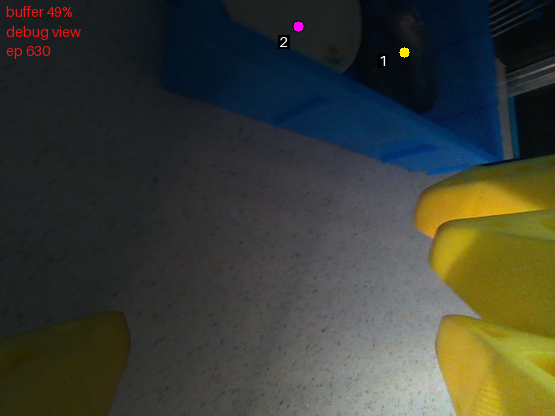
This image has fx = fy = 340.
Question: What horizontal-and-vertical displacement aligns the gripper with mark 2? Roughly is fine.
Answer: Right 1 centimetre, up 8 centimetres

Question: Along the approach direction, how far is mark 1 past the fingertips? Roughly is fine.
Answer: Approximately 39 centimetres

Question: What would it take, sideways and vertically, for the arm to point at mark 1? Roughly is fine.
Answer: Right 15 centimetres, up 6 centimetres

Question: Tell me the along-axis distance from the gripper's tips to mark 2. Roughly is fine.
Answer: Approximately 26 centimetres

